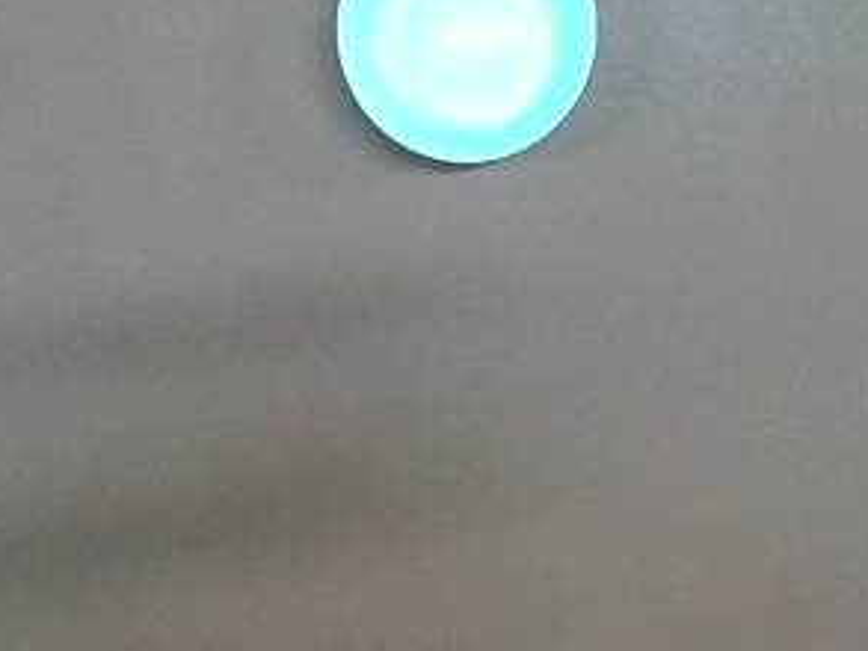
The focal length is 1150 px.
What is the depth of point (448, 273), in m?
0.588
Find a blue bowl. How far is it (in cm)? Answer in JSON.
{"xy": [466, 10], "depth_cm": 55.7}
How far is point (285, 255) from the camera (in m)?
0.585
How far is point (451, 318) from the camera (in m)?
0.592
